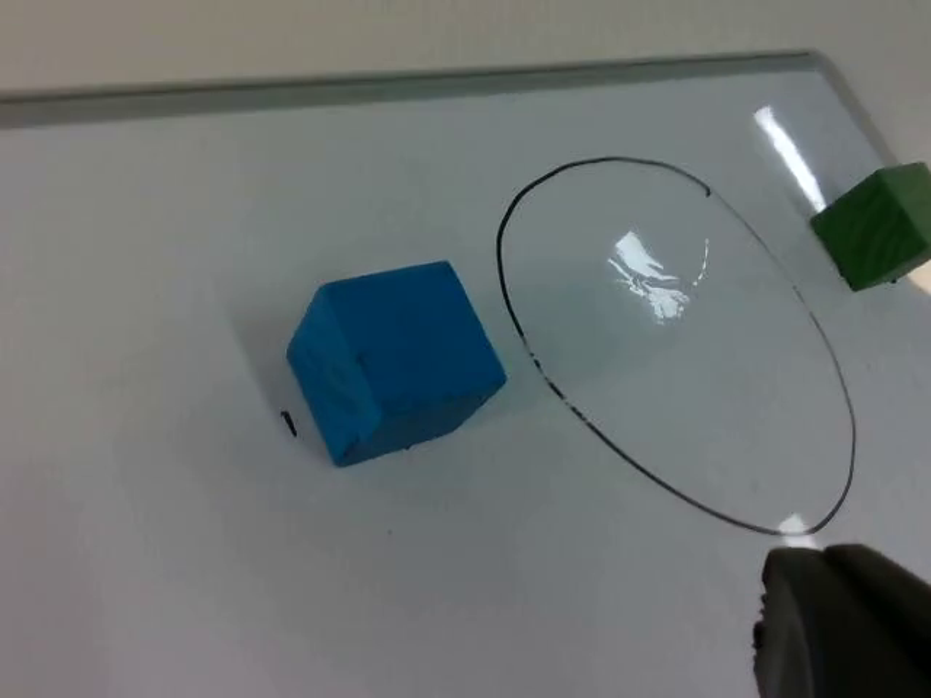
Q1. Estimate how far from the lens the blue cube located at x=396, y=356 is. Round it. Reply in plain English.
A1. I'd estimate 11 inches.

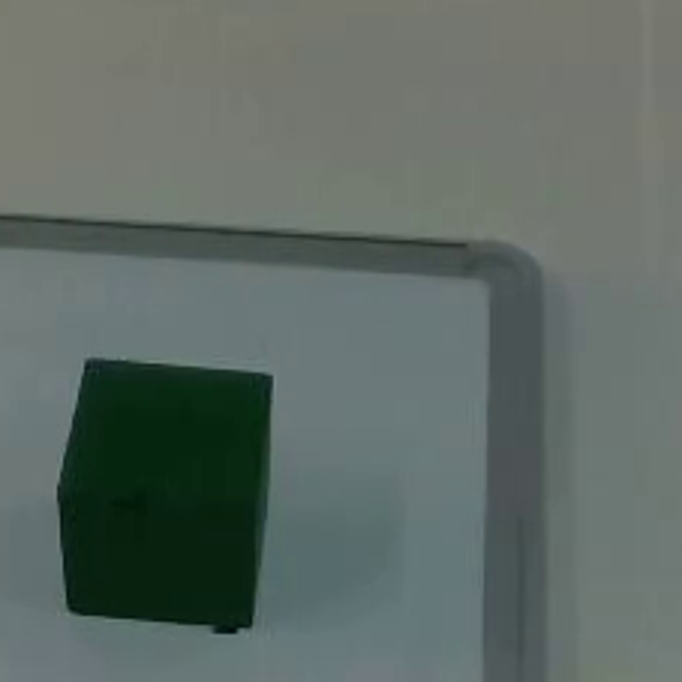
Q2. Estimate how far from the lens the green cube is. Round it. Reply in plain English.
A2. I'd estimate 18 inches.

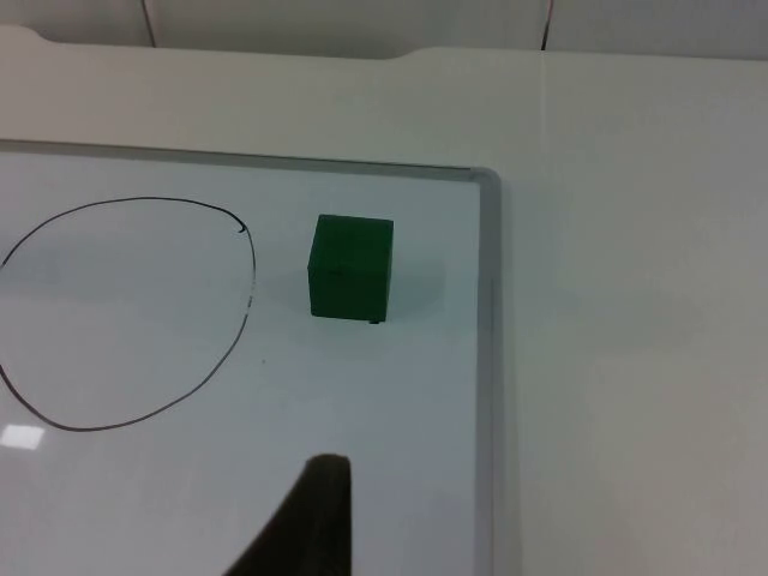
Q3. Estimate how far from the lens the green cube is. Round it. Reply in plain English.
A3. I'd estimate 18 inches.

